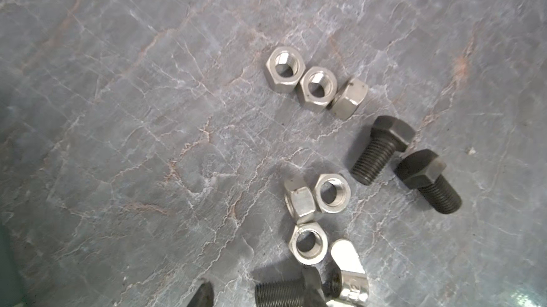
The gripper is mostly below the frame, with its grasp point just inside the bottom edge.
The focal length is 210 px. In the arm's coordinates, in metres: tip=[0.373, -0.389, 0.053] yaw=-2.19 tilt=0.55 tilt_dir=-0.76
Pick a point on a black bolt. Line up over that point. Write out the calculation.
Black bolt: pixel (392, 133)
Going straight down, the gripper lands at: (250, 262)
Gap right in the image ≈ 0.083 m
Gap up in the image ≈ 0.075 m
Image right, in the arm's axes = (cos(yaw), sin(yaw)) = (cos(-2.19), sin(-2.19)) = (-0.580, -0.814)
Image up, in the arm's axes = (-sin(yaw), cos(yaw)) = (0.814, -0.580)
Move = gap right * image right + gap up * image up = 0.083 * (-0.580, -0.814) + 0.075 * (0.814, -0.580) = (0.013, -0.111) m
New position = tip + move = (0.373, -0.389) + (0.013, -0.111) = (0.386, -0.500) m
Distance to move = sqrt(0.013^2 + (-0.111)^2) = 0.112 m
Lined up already (within 0.02 m)? 0.112 >= 0.02, so no
